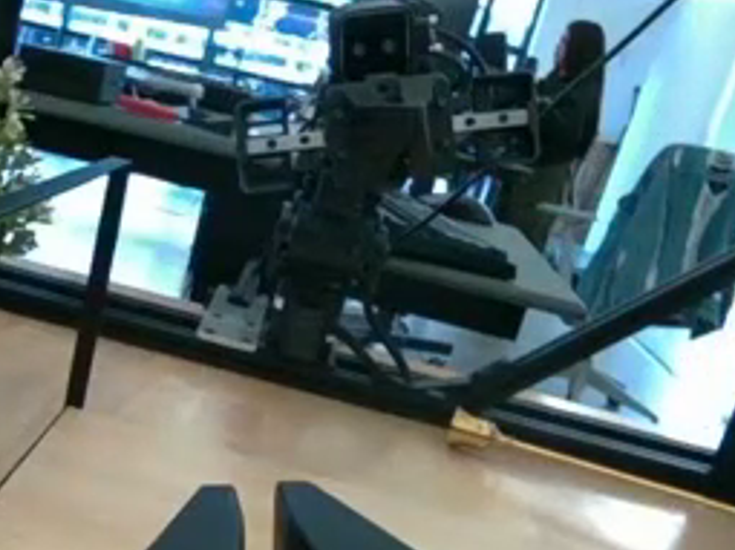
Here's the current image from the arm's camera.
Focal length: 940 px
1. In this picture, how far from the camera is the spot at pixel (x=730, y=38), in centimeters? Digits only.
420.5
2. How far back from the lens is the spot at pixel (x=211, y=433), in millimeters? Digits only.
618
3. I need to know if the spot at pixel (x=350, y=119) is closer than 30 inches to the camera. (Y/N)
Y
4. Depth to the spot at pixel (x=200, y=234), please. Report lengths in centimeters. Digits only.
109.5
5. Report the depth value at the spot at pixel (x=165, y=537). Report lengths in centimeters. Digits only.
8.6
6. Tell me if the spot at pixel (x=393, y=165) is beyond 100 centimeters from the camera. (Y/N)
N
